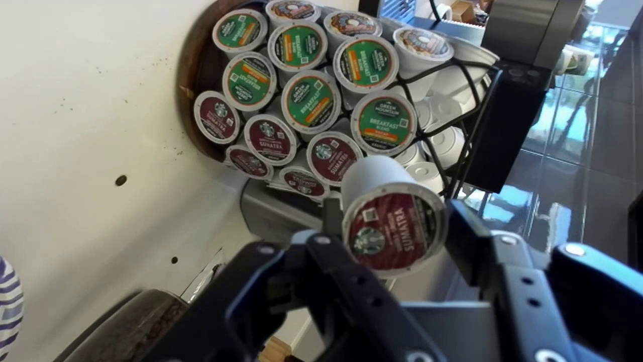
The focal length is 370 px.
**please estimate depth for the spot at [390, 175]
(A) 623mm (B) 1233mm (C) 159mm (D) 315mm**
(C)

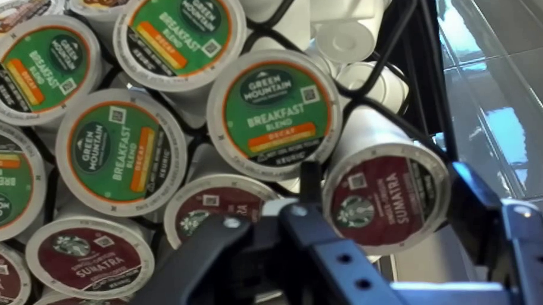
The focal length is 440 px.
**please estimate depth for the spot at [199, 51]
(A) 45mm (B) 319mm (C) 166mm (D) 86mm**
(C)

